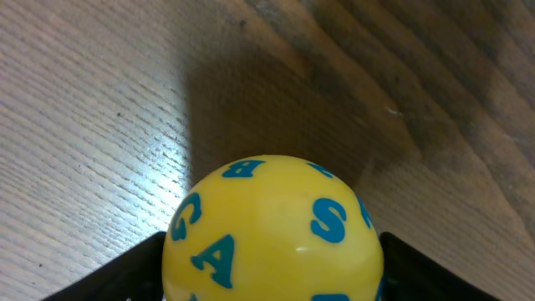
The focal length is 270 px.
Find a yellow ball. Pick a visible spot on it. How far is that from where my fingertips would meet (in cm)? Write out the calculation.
Where the fingertips would meet: at (266, 247), depth ≈ 9.5 cm
Yellow ball: at (272, 241), depth ≈ 6.2 cm
Ahead = object depth − fingertip depth = 6.2 − 9.5 = -3.3 cm
Right of the fingertips ≈ 0.2 cm
Down from the fingertips ≈ -1.3 cm
Total distance = √(ahead² + right² + down²) = √((-3.3)² + 0.2² + (-1.3)²) = 3.6 cm
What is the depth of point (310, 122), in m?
0.110
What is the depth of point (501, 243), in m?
0.131
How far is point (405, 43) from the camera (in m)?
0.102
